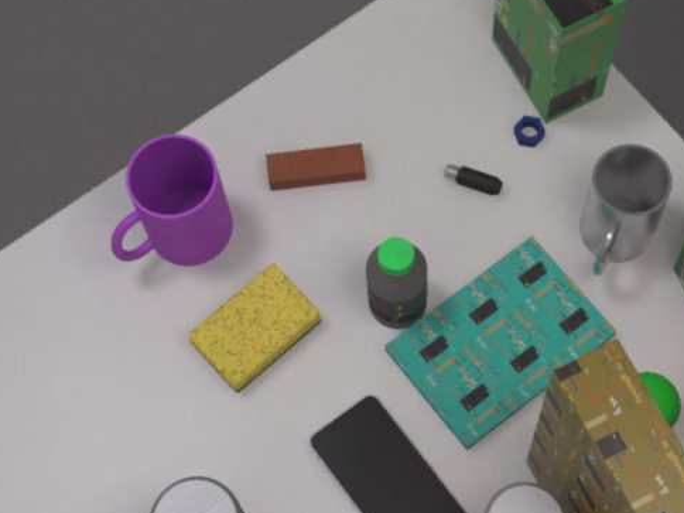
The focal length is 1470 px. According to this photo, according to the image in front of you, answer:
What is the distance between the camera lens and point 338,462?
1273 millimetres

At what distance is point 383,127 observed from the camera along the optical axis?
1.399 m

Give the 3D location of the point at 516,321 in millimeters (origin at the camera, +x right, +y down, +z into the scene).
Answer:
(155, 58, 1308)

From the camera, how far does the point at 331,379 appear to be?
1.310 m

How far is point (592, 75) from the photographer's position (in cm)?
134.4

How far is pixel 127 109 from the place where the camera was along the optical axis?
2.199m

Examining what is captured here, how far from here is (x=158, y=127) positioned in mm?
2186

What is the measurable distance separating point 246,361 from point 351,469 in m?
0.132

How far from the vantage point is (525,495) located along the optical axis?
1141 millimetres

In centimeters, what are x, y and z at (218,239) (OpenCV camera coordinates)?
(-11.2, -1.5, 133.3)

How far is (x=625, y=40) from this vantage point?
220.3 cm
